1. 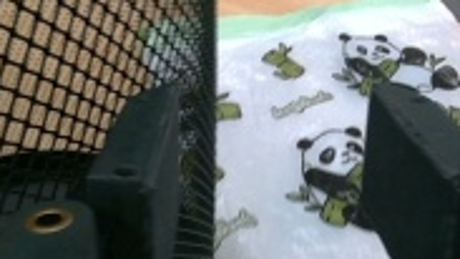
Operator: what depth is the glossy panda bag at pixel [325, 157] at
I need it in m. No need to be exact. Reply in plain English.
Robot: From where the picture was taken, the glossy panda bag at pixel [325, 157] is about 0.30 m away.
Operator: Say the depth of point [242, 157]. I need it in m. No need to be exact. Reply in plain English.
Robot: Point [242, 157] lies at roughly 0.30 m from the camera.
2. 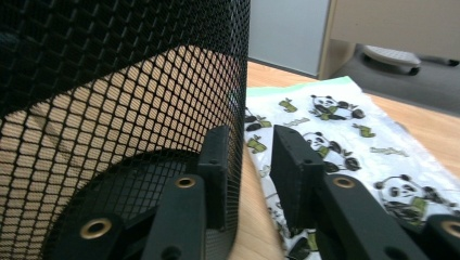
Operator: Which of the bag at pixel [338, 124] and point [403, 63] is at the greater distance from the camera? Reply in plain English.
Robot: In terms of distance to the camera, between the bag at pixel [338, 124] and point [403, 63] the larger belongs to point [403, 63].
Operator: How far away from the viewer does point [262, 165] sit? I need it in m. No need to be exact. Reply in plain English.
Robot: The range from the camera to point [262, 165] is 0.30 m.
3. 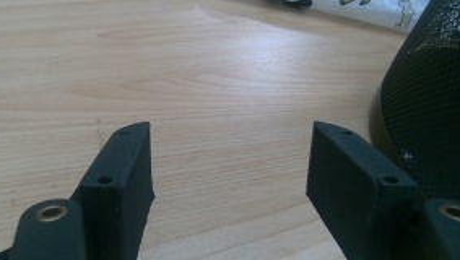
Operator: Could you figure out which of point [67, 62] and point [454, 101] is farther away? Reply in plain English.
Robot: As for point [67, 62] and point [454, 101], the farther away is point [67, 62].
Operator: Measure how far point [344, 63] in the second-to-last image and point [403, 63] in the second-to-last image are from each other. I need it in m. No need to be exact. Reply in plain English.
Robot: The vector from point [344, 63] in the second-to-last image to point [403, 63] in the second-to-last image has a length of 0.36 m.
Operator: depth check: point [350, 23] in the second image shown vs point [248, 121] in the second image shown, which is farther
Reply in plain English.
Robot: In terms of distance to the camera, between point [350, 23] in the second image shown and point [248, 121] in the second image shown the larger belongs to point [350, 23] in the second image shown.
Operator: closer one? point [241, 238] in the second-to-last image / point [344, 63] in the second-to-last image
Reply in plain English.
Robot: When point [241, 238] in the second-to-last image and point [344, 63] in the second-to-last image are compared by distance to the camera, the closer is point [241, 238] in the second-to-last image.
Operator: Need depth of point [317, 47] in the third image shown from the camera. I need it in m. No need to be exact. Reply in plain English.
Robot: From the lens, point [317, 47] in the third image shown is about 0.28 m away.
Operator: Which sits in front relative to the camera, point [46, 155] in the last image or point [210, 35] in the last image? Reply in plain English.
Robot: Between point [46, 155] in the last image and point [210, 35] in the last image, the one more in the foreground is point [46, 155] in the last image.
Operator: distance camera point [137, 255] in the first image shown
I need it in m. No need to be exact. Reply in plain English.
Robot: In camera coordinates, point [137, 255] in the first image shown has a depth of 0.07 m.
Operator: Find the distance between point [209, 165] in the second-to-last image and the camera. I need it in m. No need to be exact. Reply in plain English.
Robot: The picture puts point [209, 165] in the second-to-last image at a depth of 0.08 m.
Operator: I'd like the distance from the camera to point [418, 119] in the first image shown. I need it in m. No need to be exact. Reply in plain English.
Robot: The range from the camera to point [418, 119] in the first image shown is 0.09 m.
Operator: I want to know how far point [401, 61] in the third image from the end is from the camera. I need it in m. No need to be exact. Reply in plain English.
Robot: The distance from the camera to point [401, 61] in the third image from the end is 0.37 m.
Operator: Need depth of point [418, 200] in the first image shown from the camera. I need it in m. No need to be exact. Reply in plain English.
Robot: The picture puts point [418, 200] in the first image shown at a depth of 0.08 m.
